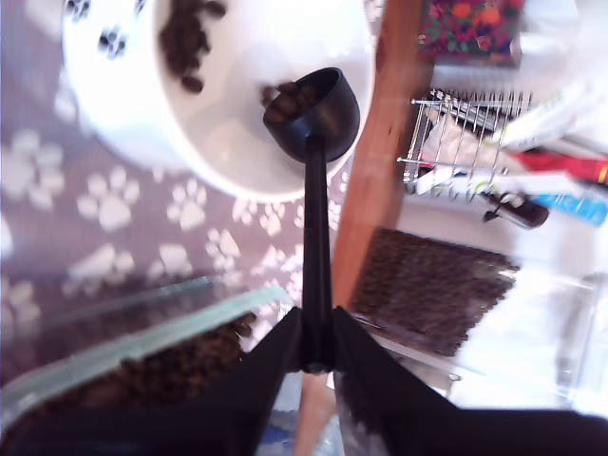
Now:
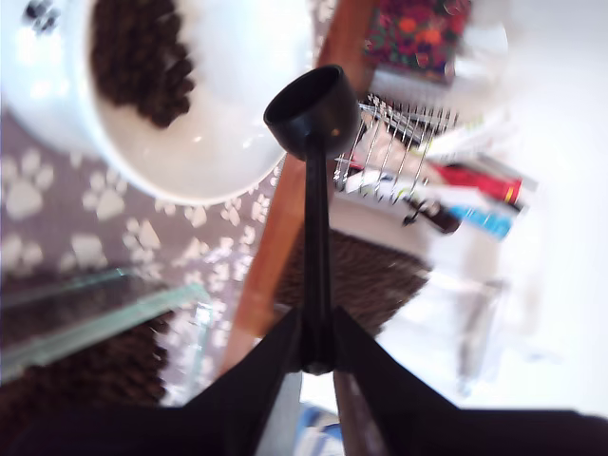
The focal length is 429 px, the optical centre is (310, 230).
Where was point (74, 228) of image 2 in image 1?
[161, 238]
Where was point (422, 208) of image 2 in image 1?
[503, 201]
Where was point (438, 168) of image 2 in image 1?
[517, 155]
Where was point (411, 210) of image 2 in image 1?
[492, 204]
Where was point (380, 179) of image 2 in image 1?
[453, 175]
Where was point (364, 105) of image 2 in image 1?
[427, 101]
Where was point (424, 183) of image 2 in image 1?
[503, 174]
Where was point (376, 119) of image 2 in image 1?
[443, 113]
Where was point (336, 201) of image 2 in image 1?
[408, 205]
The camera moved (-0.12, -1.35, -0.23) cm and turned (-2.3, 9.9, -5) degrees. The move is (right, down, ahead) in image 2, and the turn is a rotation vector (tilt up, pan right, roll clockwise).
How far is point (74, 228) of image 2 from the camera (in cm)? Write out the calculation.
Same point in image 1: (161, 238)
Lens distortion: small
With the camera's turn undone = (161, 238) rotated by (2.3, -9.9, 5) degrees = (72, 203)
Shift in y = 203 - 228 = -25 px
Pixels from centre = 203 - 230 = -27 px
Depth = (focal length · move down - pixels from centre · move ahead) / shift = (429 · (-1.35) - (-27) · (-0.23)) / (-25) = (-579.15 - 6.21) / (-25) = -585.36 / (-25) = 23.4 cm
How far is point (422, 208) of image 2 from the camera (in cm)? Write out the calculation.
Same point in image 1: (503, 201)
Lens distortion: small
With the camera's turn undone = (503, 201) rotated by (2.3, -9.9, 5) degrees = (422, 199)
Shift in y = 199 - 208 = -9 px, too small to triangulate
Estimated depth ≈ 57.9 cm
